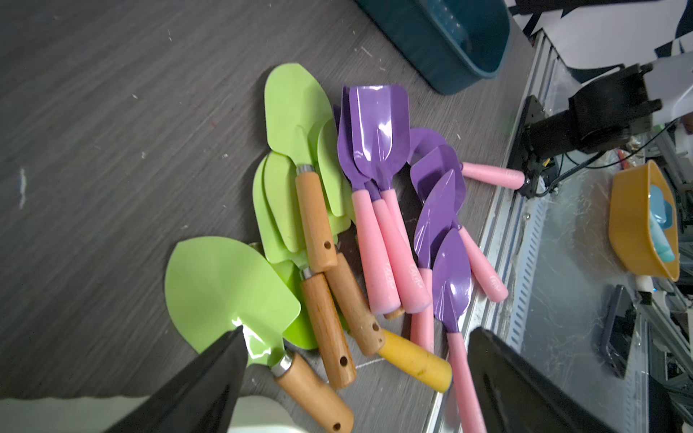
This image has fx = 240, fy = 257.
To face the dark teal storage box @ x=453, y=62 head-on, the hand should translate 12.1 centimetres right and 10.3 centimetres up.
Counting only the direction the gripper points, the dark teal storage box is ahead of the jaw tips by 26.9 centimetres.
For the tool tip to get to the brown handle @ x=335, y=354, move it 1.2 centimetres left, 8.3 centimetres down and 5.2 centimetres forward.
Measured against the purple shovel @ x=451, y=268 and the pink handle @ x=383, y=298, the gripper tips sit closer to the pink handle.
